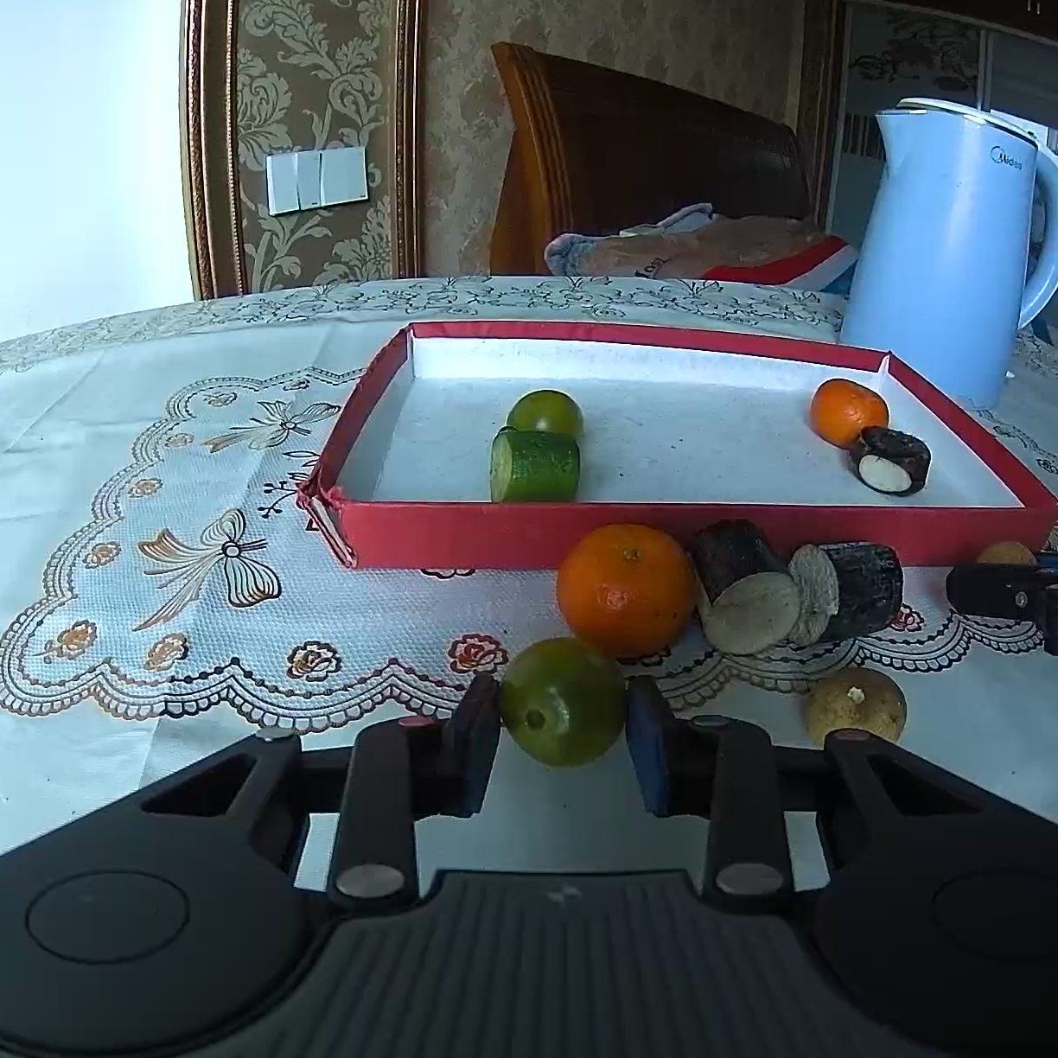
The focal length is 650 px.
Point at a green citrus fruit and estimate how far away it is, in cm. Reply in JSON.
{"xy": [563, 702], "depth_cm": 14.0}
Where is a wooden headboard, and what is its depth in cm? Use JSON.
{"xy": [639, 160], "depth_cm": 133.7}
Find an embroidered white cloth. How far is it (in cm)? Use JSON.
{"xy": [137, 523], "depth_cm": 24.5}
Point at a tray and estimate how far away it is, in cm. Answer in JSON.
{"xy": [482, 537], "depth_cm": 21.7}
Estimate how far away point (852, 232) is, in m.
3.081
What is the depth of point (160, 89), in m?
0.561
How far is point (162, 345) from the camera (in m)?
0.434
